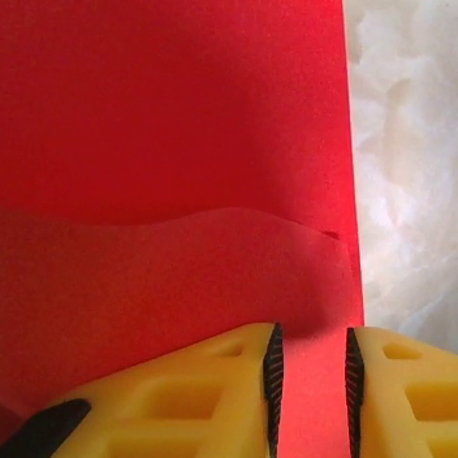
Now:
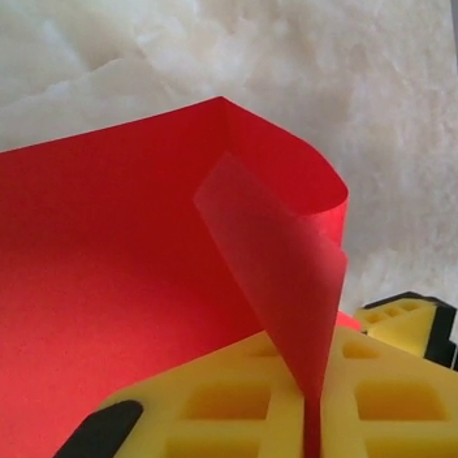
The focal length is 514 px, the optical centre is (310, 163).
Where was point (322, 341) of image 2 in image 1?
on the gripper
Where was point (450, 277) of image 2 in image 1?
out of view
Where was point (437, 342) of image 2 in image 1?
moved
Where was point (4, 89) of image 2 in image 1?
out of view
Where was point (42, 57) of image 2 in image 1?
out of view
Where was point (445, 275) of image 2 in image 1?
out of view
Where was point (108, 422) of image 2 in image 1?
on the gripper
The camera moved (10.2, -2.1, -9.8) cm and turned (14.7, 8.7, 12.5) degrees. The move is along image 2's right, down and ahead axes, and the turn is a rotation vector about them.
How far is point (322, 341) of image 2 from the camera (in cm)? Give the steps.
In image 1: it moves with the camera, so can't triangulate
Depth by eye ≈ 7.4 cm
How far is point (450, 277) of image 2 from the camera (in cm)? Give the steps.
In image 1: out of view, so can't triangulate
Depth by eye ≈ 54.9 cm
